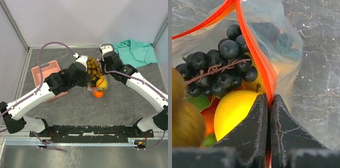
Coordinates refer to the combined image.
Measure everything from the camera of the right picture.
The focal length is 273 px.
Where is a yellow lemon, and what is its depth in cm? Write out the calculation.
Pixel: (235, 111)
Edge pixels: (215, 135), (245, 90)
Size in pixels = sqrt((245 - 215)**2 + (135 - 90)**2) = 54 px
Real size ~ 5.3 cm
Distance = focal length * real size / size in pixels = 273 * 5.3 / 54 = 26.8 cm
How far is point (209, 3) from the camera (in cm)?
38.8
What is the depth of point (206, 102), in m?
0.290
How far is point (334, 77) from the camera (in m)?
0.390
